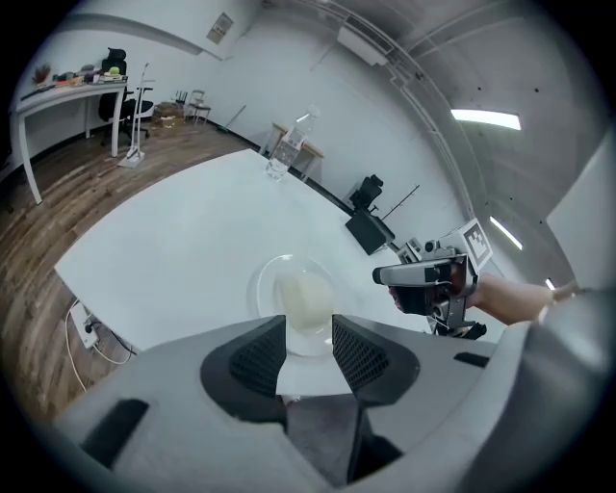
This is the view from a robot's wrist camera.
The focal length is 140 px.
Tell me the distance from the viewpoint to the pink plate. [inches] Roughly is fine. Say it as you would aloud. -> Not in this picture
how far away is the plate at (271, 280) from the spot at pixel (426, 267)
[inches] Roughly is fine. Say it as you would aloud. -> Eight inches
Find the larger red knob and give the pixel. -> Not in the image
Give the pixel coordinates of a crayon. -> Not in the image
